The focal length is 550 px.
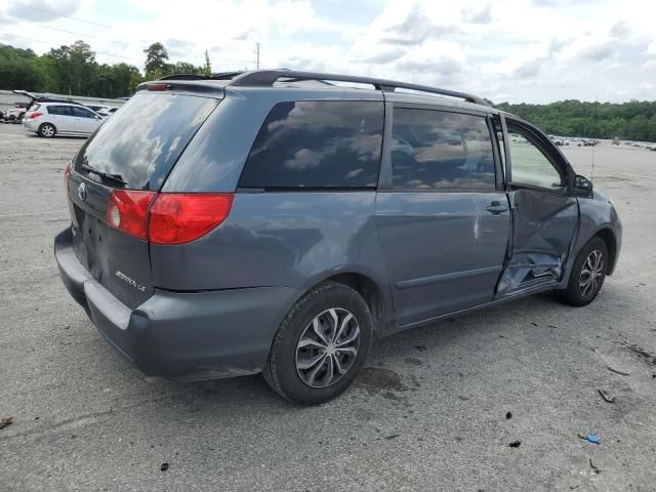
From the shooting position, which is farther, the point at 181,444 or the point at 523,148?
the point at 523,148

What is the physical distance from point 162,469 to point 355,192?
170 centimetres

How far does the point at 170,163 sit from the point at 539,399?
255 centimetres

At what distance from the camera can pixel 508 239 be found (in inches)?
161

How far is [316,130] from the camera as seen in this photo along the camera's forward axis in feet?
9.72

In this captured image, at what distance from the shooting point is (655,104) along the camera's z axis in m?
74.0

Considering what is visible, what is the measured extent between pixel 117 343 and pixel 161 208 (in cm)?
76

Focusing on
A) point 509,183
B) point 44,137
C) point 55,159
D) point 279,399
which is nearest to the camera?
point 279,399

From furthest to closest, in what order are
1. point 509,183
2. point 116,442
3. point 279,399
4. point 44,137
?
point 44,137 → point 509,183 → point 279,399 → point 116,442

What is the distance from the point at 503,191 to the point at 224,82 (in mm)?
2191

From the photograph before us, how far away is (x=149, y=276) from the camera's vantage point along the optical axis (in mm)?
2615

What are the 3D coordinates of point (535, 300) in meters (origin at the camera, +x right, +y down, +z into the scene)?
(1.98, 0.52, 5.25)

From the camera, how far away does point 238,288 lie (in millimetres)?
2656

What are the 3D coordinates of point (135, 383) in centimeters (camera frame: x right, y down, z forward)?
(-113, 81, 324)

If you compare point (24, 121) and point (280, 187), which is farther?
point (24, 121)

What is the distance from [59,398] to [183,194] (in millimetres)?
1442

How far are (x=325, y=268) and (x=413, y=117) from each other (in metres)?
1.20

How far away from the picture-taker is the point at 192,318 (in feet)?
8.39

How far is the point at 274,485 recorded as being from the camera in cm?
246

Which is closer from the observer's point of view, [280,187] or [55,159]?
[280,187]

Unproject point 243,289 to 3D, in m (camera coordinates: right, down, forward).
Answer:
(-0.41, 0.21, 2.67)

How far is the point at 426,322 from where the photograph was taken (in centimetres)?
371

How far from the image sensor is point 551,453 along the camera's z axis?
111 inches
